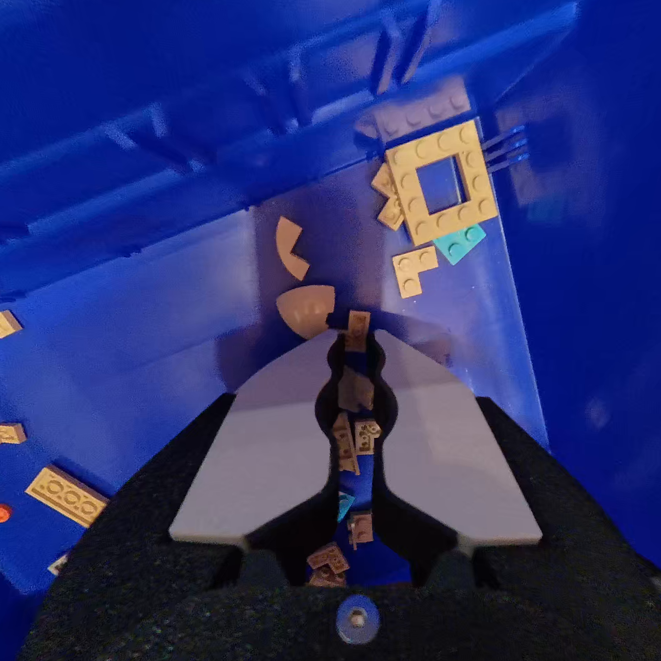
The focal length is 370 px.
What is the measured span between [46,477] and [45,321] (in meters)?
0.068

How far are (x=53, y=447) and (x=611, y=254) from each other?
0.212 metres

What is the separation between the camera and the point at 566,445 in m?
0.147

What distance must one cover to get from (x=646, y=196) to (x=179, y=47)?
0.301ft

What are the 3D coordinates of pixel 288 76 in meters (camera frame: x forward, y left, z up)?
(0.068, 0.006, 0.042)

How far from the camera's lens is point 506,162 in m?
0.121

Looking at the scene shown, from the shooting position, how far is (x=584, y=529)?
0.059 meters

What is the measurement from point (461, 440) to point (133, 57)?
0.274ft

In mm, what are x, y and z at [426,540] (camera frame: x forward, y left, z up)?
(64, -18, -39)

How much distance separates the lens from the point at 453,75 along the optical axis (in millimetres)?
89

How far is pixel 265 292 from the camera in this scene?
0.478ft

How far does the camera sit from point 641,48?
0.233 ft

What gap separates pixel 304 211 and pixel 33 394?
130 mm

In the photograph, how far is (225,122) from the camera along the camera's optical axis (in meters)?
0.076

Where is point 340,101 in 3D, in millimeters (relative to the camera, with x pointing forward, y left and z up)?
(85, -3, 48)

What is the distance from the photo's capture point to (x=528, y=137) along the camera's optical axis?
11.0 centimetres

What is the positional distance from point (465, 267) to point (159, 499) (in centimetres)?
12.4

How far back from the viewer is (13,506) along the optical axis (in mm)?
169
